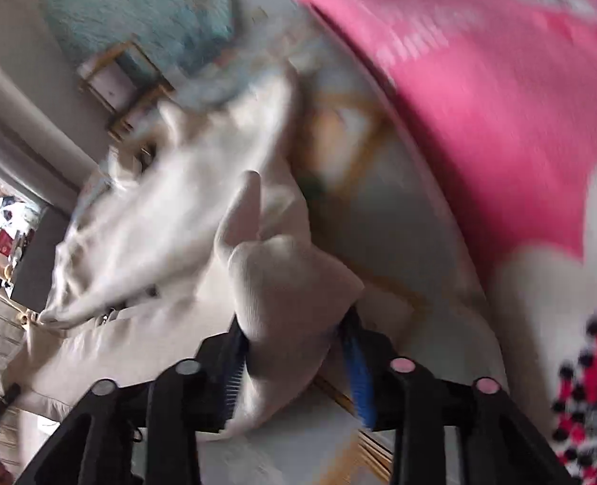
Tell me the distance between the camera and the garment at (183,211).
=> around 25 cm
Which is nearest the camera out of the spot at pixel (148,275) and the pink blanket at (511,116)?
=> the pink blanket at (511,116)
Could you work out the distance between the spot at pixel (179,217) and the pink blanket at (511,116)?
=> around 27 cm
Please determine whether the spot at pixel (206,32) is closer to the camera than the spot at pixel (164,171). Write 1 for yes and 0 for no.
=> 0
